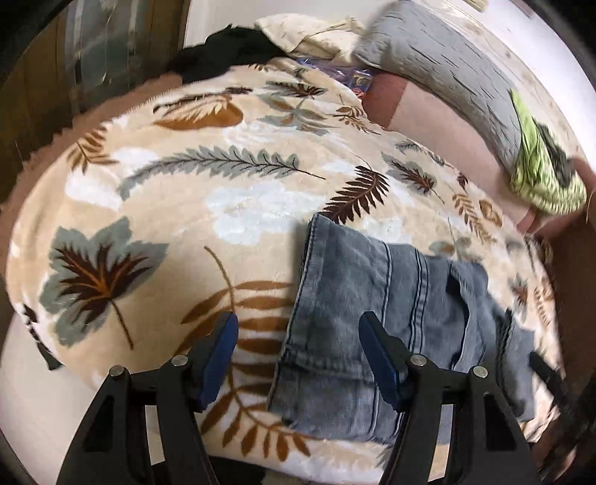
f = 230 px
Q1. Quick one: depth of the spot at (269, 364)? Report lengths in inches. A rough figure will do.
A1. The spot at (269, 364) sits about 6 inches away.

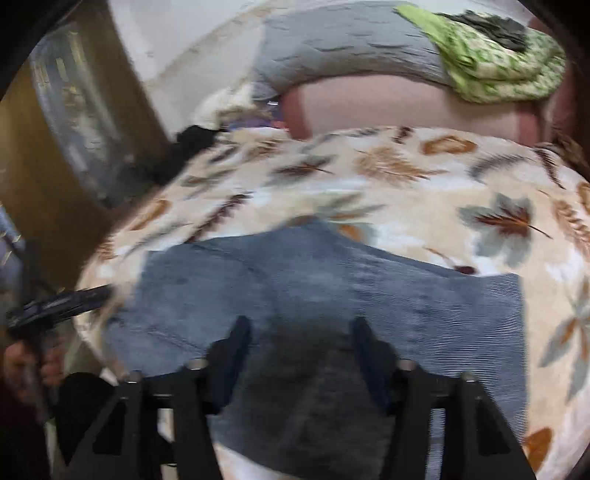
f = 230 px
Q2. Quick one: depth of the spot at (384, 205)? Report lengths in inches. A rough figure will do.
A2. The spot at (384, 205) sits about 12 inches away.

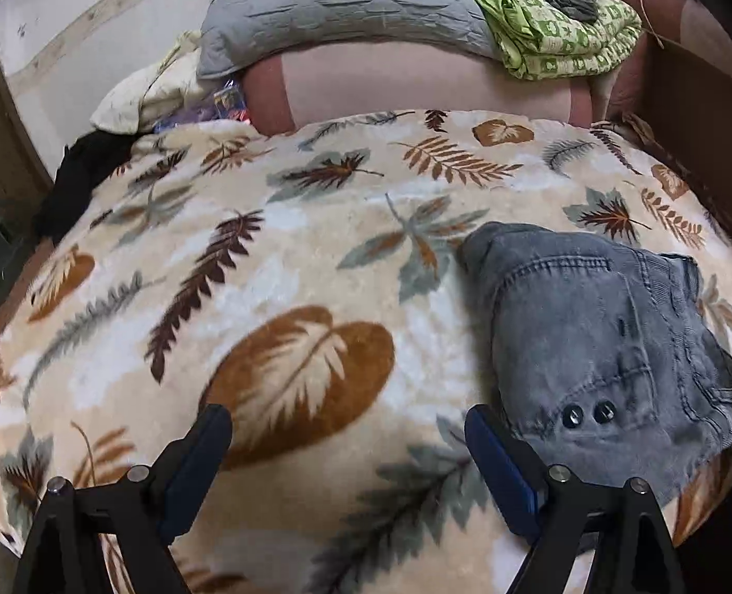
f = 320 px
Q3. Quick one: depth of the spot at (90, 363)? Report lengths in inches. A rough figure will do.
A3. The spot at (90, 363) sits about 9 inches away.

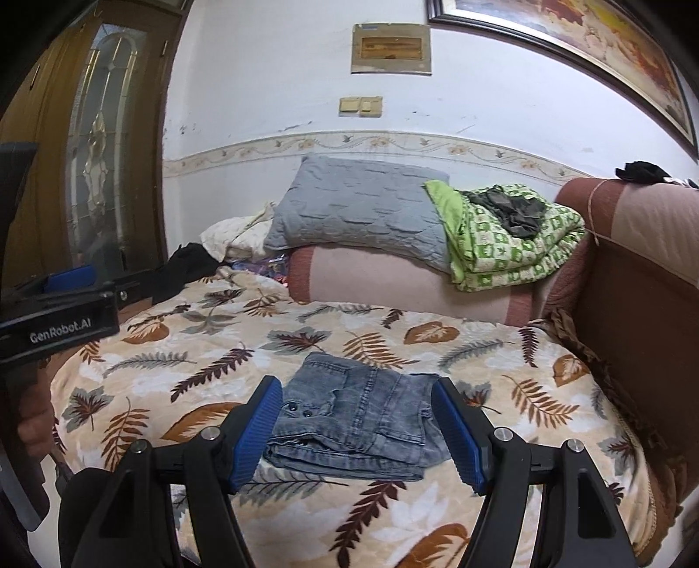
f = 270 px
Q4. Quick one: depth of the pants @ (358, 415)? Report lengths in inches. A rough figure will do.
A4. The pants @ (358, 415) sits about 13 inches away.

